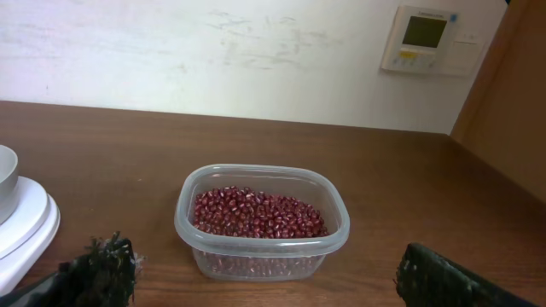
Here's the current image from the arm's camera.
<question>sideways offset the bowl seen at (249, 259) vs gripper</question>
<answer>left: 1.9 cm</answer>
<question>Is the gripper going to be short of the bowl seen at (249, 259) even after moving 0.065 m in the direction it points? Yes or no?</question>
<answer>yes</answer>
